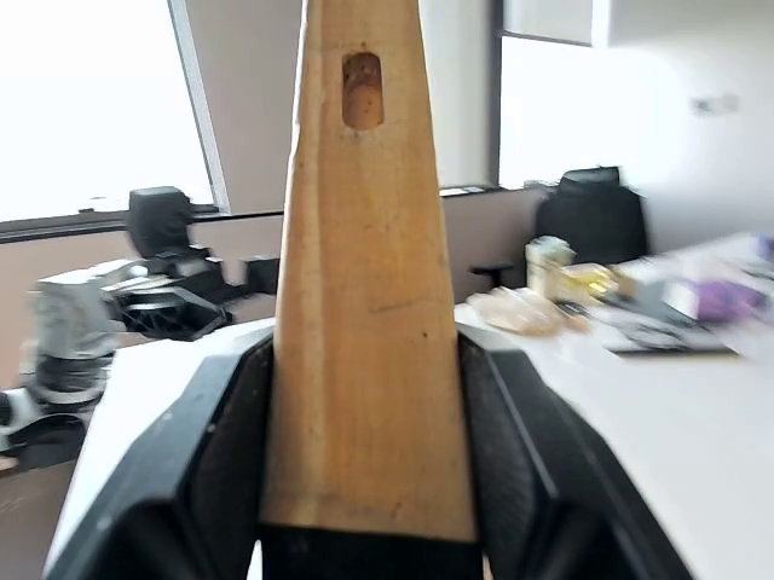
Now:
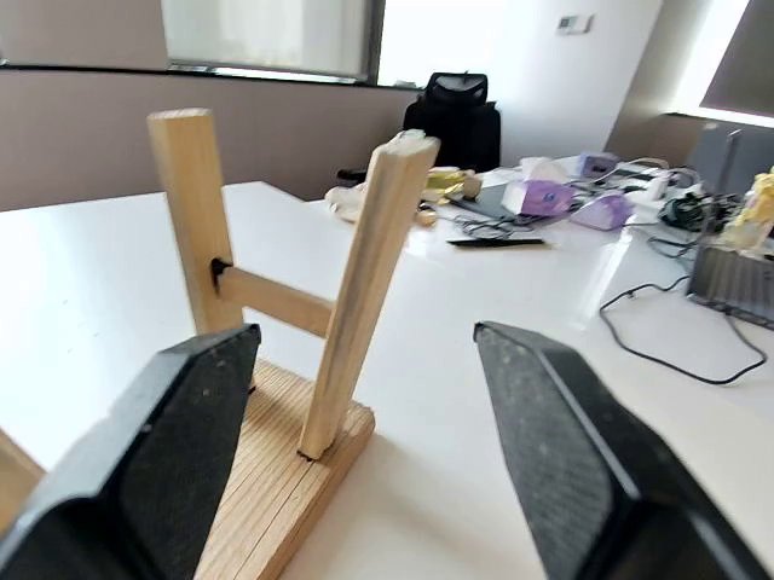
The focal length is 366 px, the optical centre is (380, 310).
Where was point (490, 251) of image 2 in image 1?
[666, 362]
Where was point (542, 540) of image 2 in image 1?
on the gripper
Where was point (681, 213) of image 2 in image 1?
out of view
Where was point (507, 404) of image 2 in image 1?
on the gripper
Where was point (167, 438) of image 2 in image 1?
on the gripper
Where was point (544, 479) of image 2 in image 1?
on the gripper
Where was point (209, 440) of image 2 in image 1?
on the gripper
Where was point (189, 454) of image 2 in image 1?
on the gripper
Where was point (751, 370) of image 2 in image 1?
out of view
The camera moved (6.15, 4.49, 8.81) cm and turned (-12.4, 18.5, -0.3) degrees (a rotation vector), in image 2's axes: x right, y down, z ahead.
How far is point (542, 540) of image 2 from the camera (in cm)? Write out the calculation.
Match in image 1: it moves with the camera, so can't triangulate
Estimated depth ≈ 6.9 cm
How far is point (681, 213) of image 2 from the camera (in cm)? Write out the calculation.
Match in image 1: out of view, so can't triangulate
Estimated depth ≈ 85.7 cm
